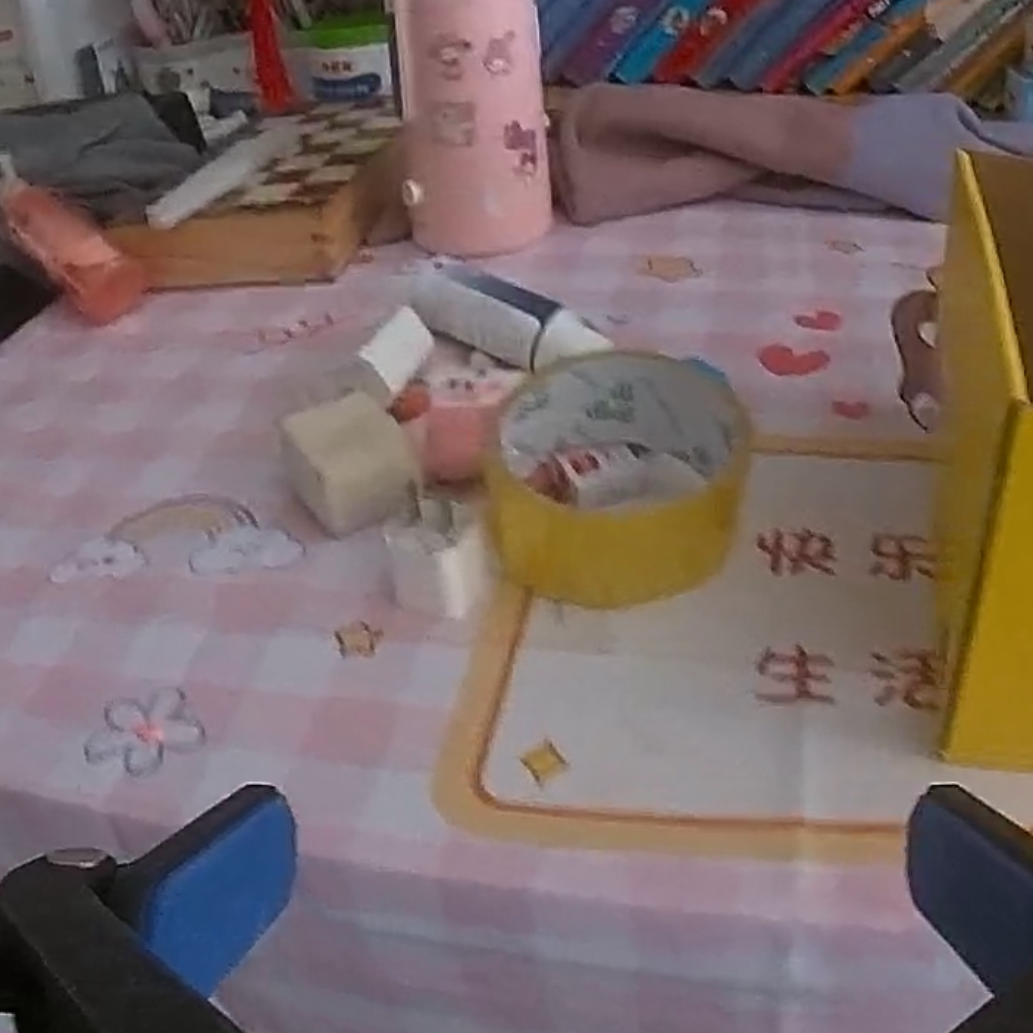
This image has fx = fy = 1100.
Could you tell me whether the yellow tape roll would fit into a gap 4 cm wide? No
